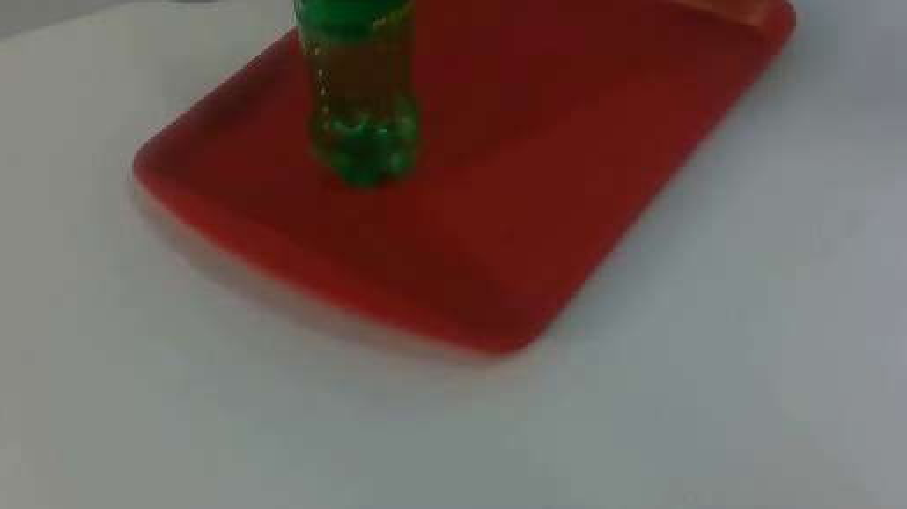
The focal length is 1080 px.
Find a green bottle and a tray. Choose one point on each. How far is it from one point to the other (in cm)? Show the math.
Green bottle: at (356, 64), depth: about 53.7 cm
Tray: at (564, 169), depth: about 60.1 cm
Gap across the image: about 12.0 cm
Depth gap = 60.1 - 53.7 = 6.4 cm
Total distance = sqrt(gap across the image^2 + depth gap^2) = sqrt(12.0^2 + 6.4^2) = 13.6 cm
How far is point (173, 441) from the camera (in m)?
0.492
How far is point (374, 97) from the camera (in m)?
0.557
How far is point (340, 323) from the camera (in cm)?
53.7
